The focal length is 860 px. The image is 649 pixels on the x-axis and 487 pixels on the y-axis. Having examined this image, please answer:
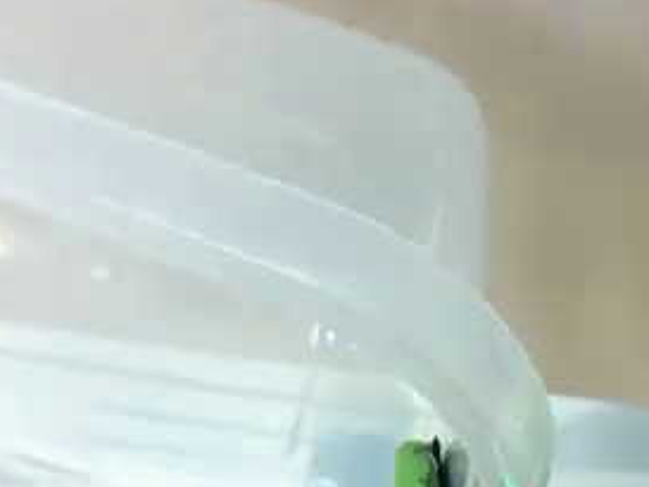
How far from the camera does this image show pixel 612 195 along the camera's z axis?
1.058 feet

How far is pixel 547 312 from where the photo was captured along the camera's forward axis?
1.137 ft

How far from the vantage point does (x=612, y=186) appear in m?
0.321

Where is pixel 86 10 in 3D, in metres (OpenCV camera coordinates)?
(-0.093, -0.090, 0.319)

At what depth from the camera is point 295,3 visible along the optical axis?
31.7 cm

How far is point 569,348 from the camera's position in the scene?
35.0 centimetres

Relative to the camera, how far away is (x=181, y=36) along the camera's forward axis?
31.6 centimetres

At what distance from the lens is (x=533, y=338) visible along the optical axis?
35.2 centimetres

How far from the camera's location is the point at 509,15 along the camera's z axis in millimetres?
306

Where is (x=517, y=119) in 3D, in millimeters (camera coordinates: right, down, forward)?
(72, -47, 319)

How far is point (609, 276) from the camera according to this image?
0.335m

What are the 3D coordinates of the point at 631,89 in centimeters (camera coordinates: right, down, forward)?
(11.3, -5.9, 30.6)
